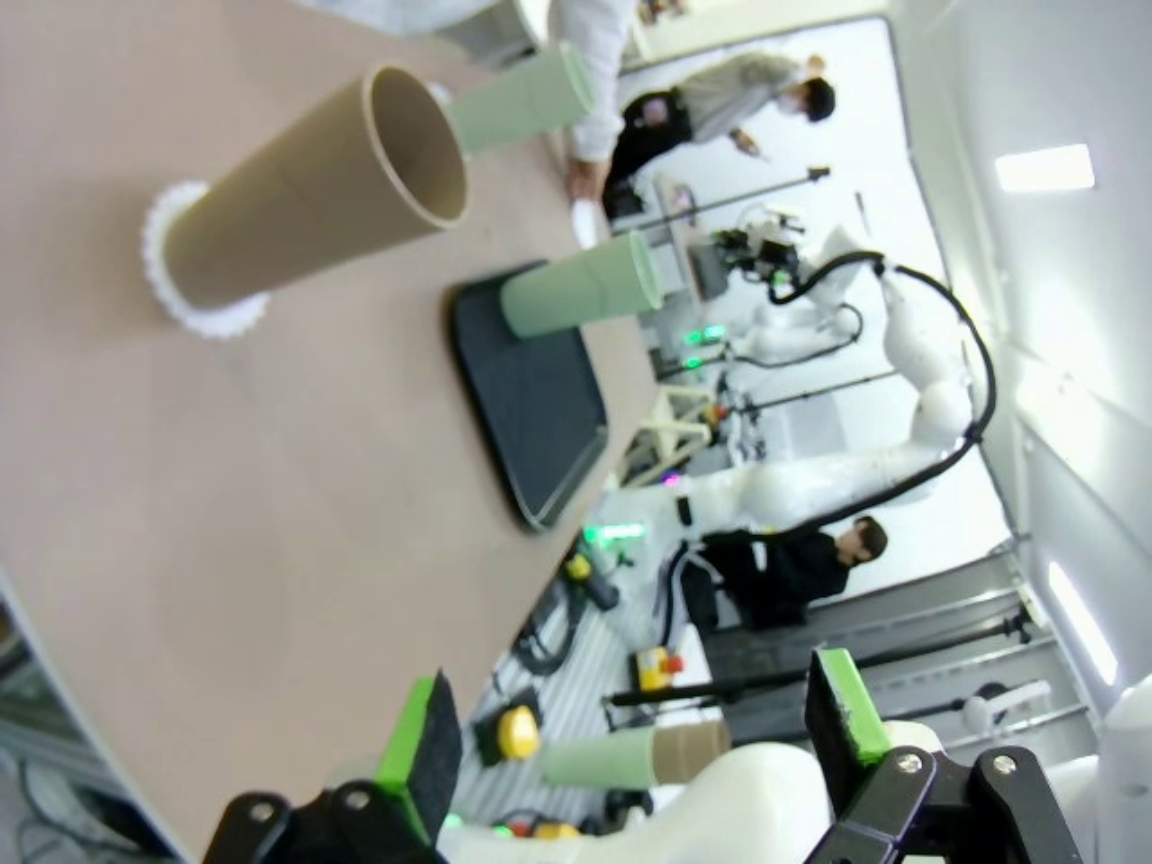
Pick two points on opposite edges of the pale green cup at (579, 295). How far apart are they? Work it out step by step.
Physical size: about 7.2 cm
Endpoints: (570, 256), (587, 323)
Size in pixels = sqrt((587 - 570)^2 + (323 - 256)^2) = 69 px
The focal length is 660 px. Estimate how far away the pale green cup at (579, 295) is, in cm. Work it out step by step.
Depth = focal length * physical size / size in pixels = 660 * 7.2 / 69 = 68.9 cm
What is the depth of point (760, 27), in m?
3.101
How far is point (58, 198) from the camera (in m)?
0.235
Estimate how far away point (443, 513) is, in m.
0.520
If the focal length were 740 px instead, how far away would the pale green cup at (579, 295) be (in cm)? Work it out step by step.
Depth = focal length * physical size / size in pixels = 740 * 7.2 / 69 = 77.2 cm
